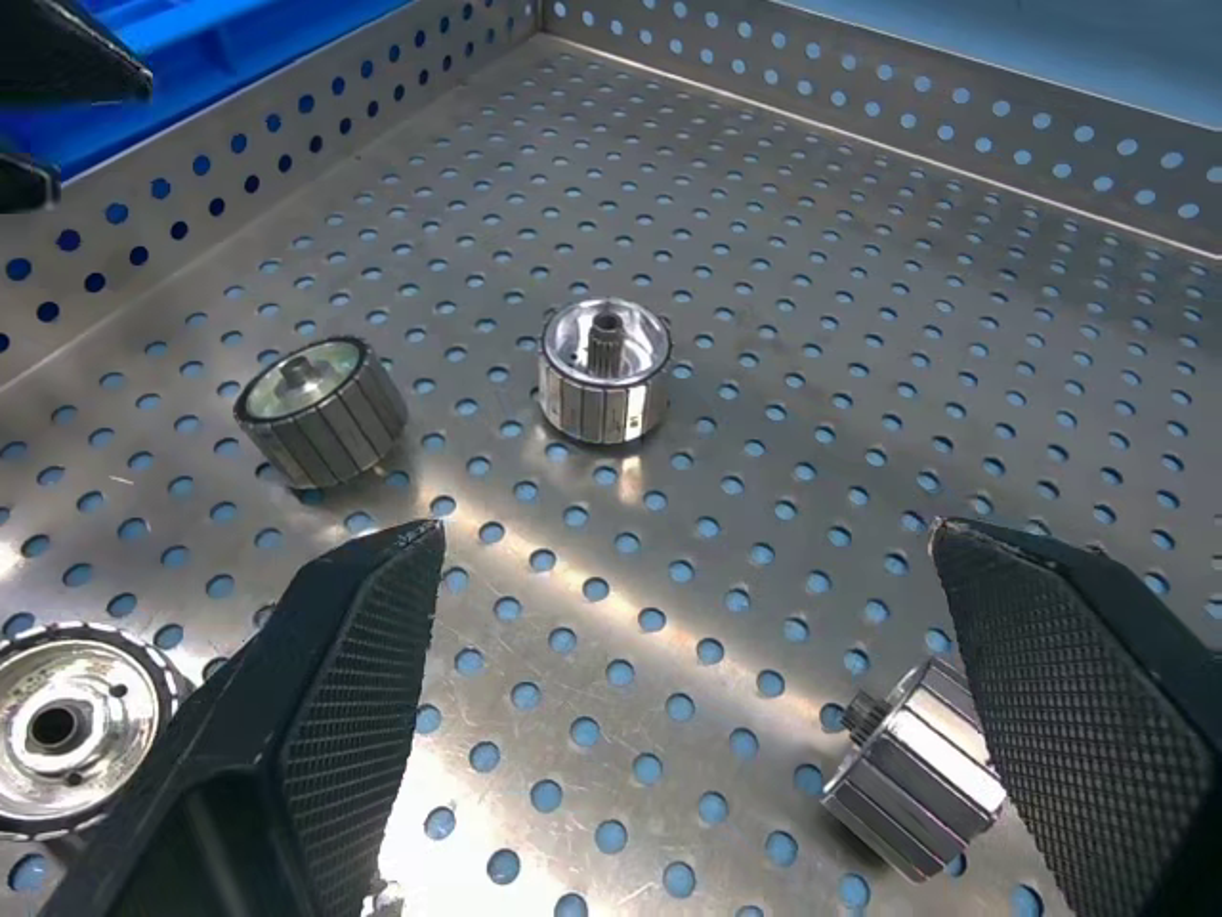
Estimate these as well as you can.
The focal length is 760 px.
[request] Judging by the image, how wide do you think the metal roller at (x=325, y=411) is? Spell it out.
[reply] Four centimetres
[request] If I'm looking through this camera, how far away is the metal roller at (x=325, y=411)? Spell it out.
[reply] Nineteen centimetres
